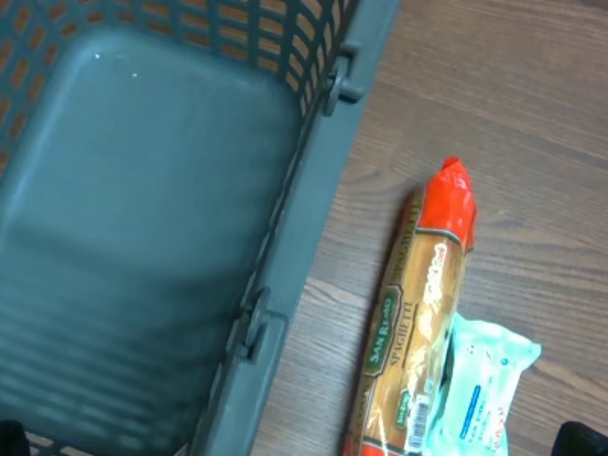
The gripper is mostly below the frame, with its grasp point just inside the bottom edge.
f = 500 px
**Question:** In the photo, does the barcode appear to the left of the hand?
Options: No | Yes
**Answer:** No

**Question:** Is the basket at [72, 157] sitting left or right of the fingertips?
Options: right | left
**Answer:** left

**Question:** Side of the green packet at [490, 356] with respect to the end effector: left or right?
Options: right | left
**Answer:** right

**Question:** Determine the axial distance between the fingertips and the green packet.
Options: 27.9 centimetres | 16.5 centimetres | 47.1 centimetres
**Answer:** 27.9 centimetres

**Question:** How far ahead, along the approach direction, is the basket from the gripper fingers?
Options: 3.8 centimetres | 17.4 centimetres | 8.2 centimetres | 37.1 centimetres
**Answer:** 37.1 centimetres

